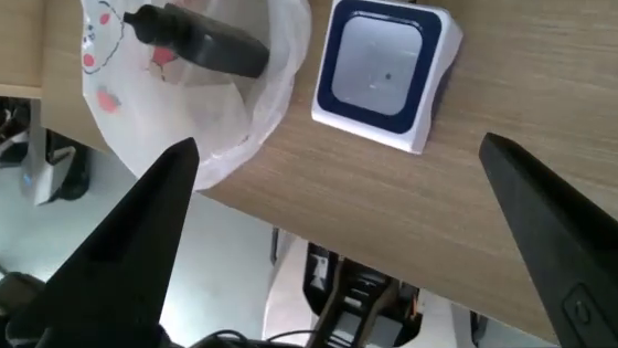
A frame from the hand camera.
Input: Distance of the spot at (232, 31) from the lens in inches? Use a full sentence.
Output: The estimated depth of the spot at (232, 31) from the camera is 13.8 inches.
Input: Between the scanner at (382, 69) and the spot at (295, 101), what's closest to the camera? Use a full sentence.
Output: Between the scanner at (382, 69) and the spot at (295, 101), the one more in the foreground is the scanner at (382, 69).
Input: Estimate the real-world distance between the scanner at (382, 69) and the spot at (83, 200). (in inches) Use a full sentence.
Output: In the real scene, the scanner at (382, 69) and the spot at (83, 200) are separated by 81.4 inches, point to point.
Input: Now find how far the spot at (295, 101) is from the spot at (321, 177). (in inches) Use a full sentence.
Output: The segment joining the spot at (321, 177) and the spot at (295, 101) has a length of 3.3 inches.
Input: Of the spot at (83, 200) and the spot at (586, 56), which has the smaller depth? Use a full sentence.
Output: Between the spot at (83, 200) and the spot at (586, 56), the one more in the foreground is the spot at (586, 56).
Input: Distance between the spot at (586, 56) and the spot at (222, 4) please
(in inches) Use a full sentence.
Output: The actual distance between the spot at (586, 56) and the spot at (222, 4) is close to 14.0 inches.
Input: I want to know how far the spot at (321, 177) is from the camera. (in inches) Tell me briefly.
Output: The spot at (321, 177) sits 14.4 inches from the camera.
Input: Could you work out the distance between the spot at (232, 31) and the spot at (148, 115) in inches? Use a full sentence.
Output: As the crow flies, the spot at (232, 31) to the spot at (148, 115) is 5.4 inches.
